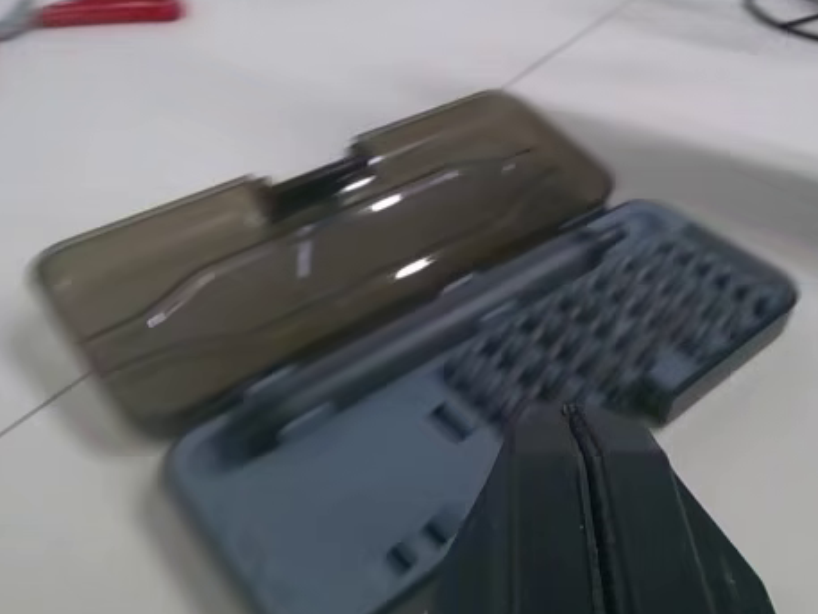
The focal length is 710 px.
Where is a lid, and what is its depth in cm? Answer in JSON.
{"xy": [188, 298], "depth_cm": 24.7}
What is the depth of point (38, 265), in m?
0.257
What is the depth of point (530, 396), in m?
0.219
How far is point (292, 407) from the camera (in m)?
0.215
